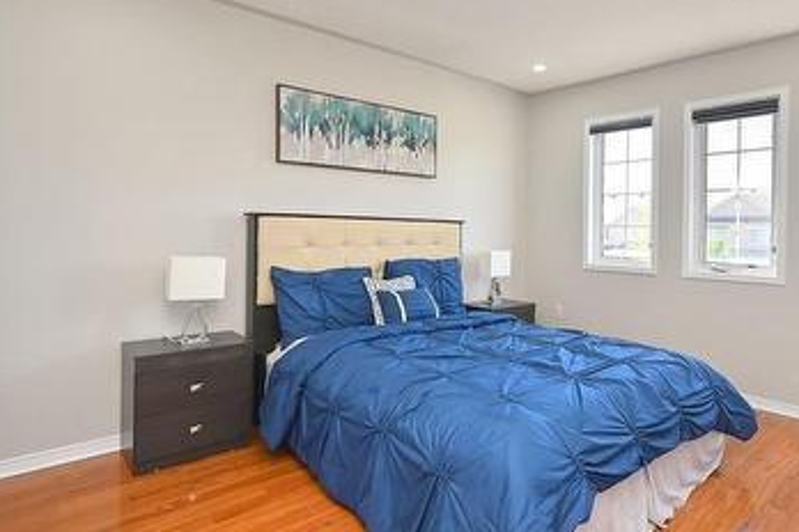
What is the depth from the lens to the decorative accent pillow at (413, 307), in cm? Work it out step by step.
Edge pixels: (380, 309), (436, 302)
Real size across the line of sight ~ 35.5 cm
Size in the image = sqrt((436 - 380)**2 + (309 - 302)**2) = 56 px
Focal length ~ 530 px
Depth = focal length * real size / size in the image = 530 * 35.5 / 56 = 336.0 cm
